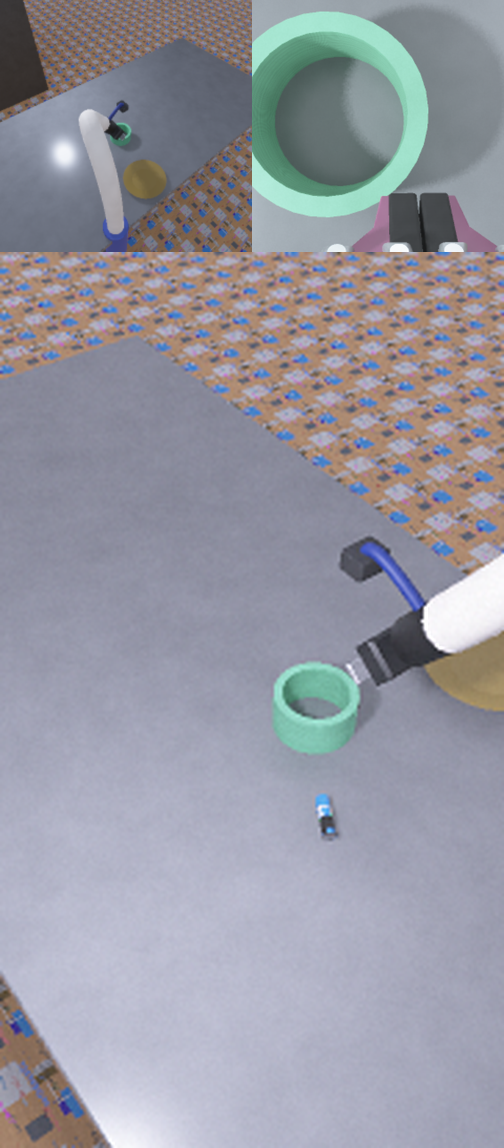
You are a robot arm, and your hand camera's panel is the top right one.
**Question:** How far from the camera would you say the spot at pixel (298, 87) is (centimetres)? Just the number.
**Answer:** 22.2

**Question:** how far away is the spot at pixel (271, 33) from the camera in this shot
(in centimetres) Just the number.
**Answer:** 17.5

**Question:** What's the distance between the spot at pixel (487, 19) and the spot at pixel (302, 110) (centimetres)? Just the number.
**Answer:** 12.1

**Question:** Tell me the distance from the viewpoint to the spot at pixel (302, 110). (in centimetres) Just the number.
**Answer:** 22.1

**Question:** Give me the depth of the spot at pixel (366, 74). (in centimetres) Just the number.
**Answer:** 22.1

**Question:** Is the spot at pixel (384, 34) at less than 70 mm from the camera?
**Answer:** No

